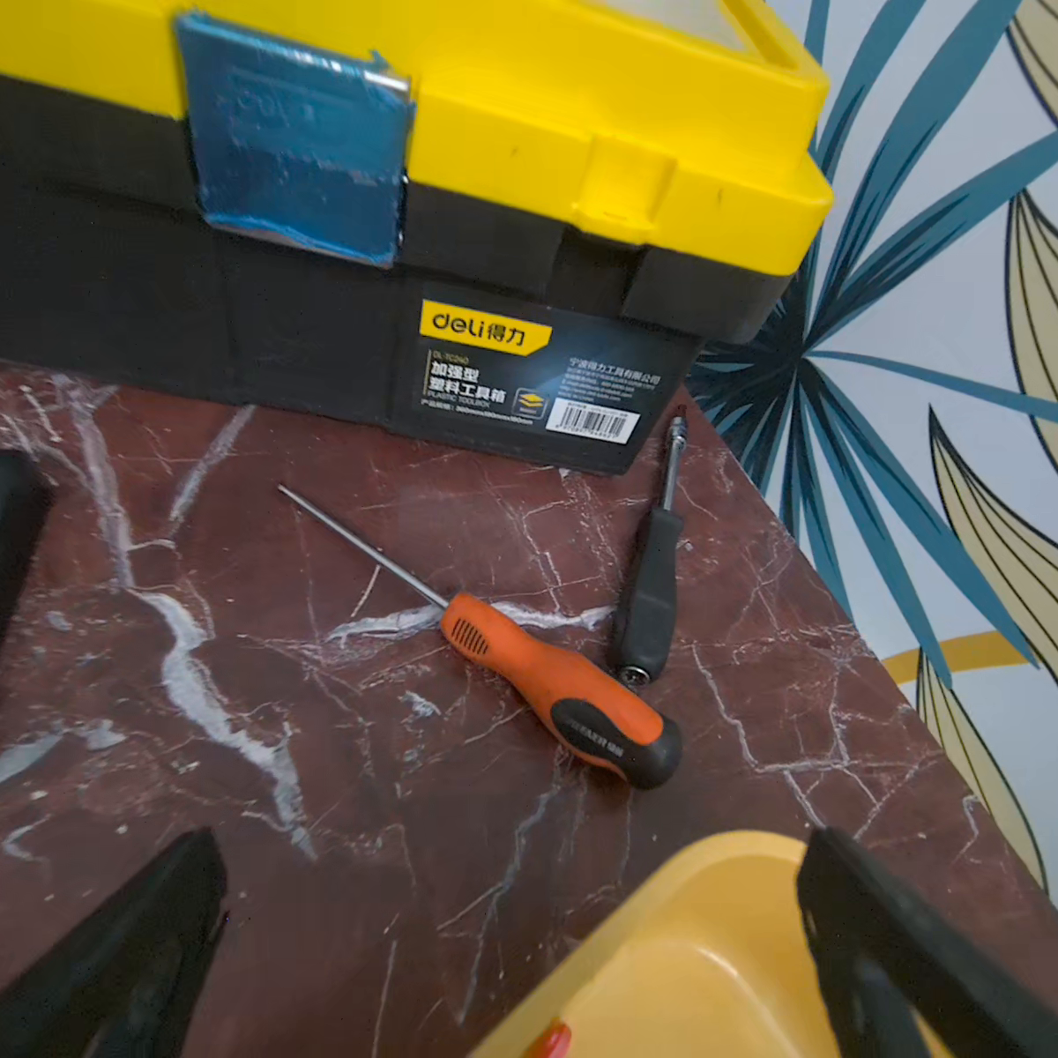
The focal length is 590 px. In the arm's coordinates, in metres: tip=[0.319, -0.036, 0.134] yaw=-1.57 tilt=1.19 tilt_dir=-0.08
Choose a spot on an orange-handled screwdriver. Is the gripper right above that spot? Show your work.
Orange-handled screwdriver: pixel (589, 711)
Where the gripper would land: (425, 965)
Offset right in the picture ≈ 0.049 m
Offset up in the picture ≈ 0.069 m
Picture right, in the arm's axes = (cos(yaw), sin(yaw)) = (cos(-1.57), sin(-1.57)) = (0.001, -1.000)
Picture up, in the arm's axes = (-sin(yaw), cos(yaw)) = (1.000, 0.001)
Move = offset right · picture right + offset up · picture up = 0.049 · (0.001, -1.000) + 0.069 · (1.000, 0.001) = (0.069, -0.049) m
Goal = tip + move = (0.319, -0.036) + (0.069, -0.049) = (0.388, -0.085) m
Distance to move = √(0.069² + (-0.049)²) = 0.085 m
Lined up (within 0.02 m)? 0.085 ≥ 0.02, so no
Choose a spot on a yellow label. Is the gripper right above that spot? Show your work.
Yellow label: pixel (460, 324)
Where the gripper would land: (425, 965)
Offset right in the picture ≈ -0.016 m (measured parallel to the ground, though from here the point appears right of the landing spot)
Offset up in the picture ≈ 0.195 m
Picture right, in the arm's axes = (cos(yaw), sin(yaw)) = (cos(-1.57), sin(-1.57)) = (0.001, -1.000)
Picture up, in the arm's axes = (-sin(yaw), cos(yaw)) = (1.000, 0.001)
Move = offset right · picture right + offset up · picture up = -0.016 · (0.001, -1.000) + 0.195 · (1.000, 0.001) = (0.195, 0.016) m
Goal = tip + move = (0.319, -0.036) + (0.195, 0.016) = (0.514, -0.020) m
Distance to move = √(0.195² + 0.016²) = 0.196 m
Lined up (within 0.02 m)? 0.196 ≥ 0.02, so no
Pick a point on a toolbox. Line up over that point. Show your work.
Toolbox: pixel (430, 218)
Where the gripper would land: (425, 965)
Offset right in the picture ≈ -0.032 m
Offset up in the picture ≈ 0.181 m
Picture right, in the arm's axes = (cos(yaw), sin(yaw)) = (cos(-1.57), sin(-1.57)) = (0.001, -1.000)
Picture up, in the arm's axes = (-sin(yaw), cos(yaw)) = (1.000, 0.001)
Move = offset right · picture right + offset up · picture up = -0.032 · (0.001, -1.000) + 0.181 · (1.000, 0.001) = (0.181, 0.032) m
Goal = tip + move = (0.319, -0.036) + (0.181, 0.032) = (0.500, -0.004) m
Distance to move = √(0.181² + 0.032²) = 0.184 m
Lined up to begin with (within 0.02 m)? 0.184 ≥ 0.02, so no
